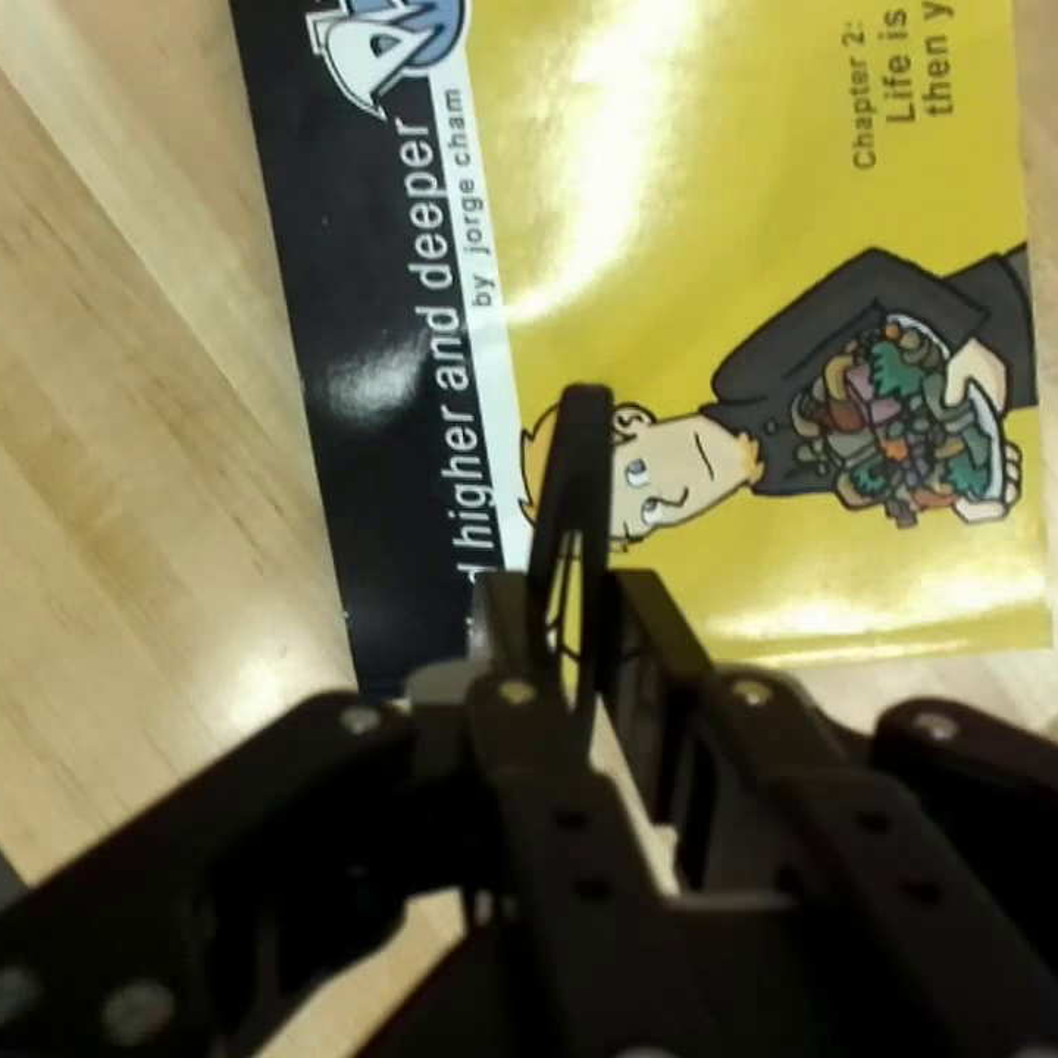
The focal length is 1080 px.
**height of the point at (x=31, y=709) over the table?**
Around 0.000 meters

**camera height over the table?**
Around 0.317 meters

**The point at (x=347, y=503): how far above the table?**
Around 0.016 meters

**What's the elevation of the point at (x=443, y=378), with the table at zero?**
Around 0.015 meters

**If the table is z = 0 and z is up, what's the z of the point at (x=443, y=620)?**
Around 0.015 meters

